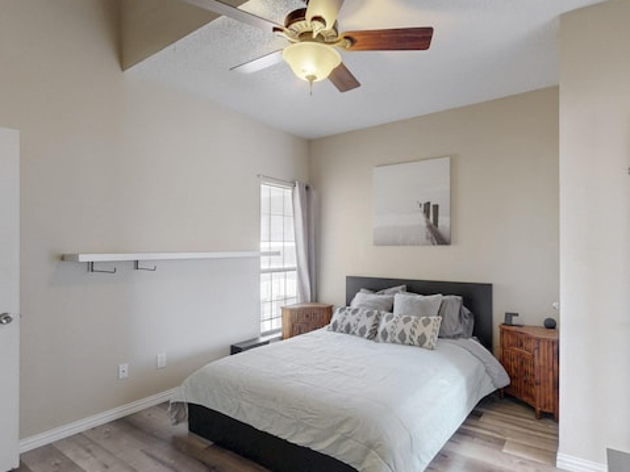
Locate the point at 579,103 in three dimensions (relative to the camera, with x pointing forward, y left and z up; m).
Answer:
(2.33, -1.56, 0.78)

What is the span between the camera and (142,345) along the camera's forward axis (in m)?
3.13

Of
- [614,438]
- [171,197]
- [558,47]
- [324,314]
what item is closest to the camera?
[614,438]

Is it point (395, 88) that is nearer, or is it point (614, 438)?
point (614, 438)

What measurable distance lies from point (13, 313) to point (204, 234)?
5.49ft

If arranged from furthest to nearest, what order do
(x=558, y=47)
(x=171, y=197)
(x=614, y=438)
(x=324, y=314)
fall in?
(x=324, y=314) > (x=171, y=197) > (x=558, y=47) > (x=614, y=438)

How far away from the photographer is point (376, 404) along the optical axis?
2023mm

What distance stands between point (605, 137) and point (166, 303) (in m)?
3.37

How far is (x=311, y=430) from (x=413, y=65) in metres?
2.64

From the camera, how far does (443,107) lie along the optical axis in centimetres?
389

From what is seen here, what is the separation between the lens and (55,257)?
2622 millimetres

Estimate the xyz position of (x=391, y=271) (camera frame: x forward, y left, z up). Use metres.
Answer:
(4.28, -0.85, -0.40)

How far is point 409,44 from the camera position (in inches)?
77.6

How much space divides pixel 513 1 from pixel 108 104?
9.30 feet

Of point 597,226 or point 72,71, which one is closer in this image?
point 597,226

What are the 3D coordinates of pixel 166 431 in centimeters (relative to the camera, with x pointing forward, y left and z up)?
(271, 109, -143)

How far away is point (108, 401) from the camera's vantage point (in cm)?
289

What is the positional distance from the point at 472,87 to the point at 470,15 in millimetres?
1156

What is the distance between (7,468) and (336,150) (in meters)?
4.13

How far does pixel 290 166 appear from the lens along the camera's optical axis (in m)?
4.71

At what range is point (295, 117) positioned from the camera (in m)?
4.15

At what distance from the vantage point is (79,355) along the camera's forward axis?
273cm

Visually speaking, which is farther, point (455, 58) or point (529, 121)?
point (529, 121)
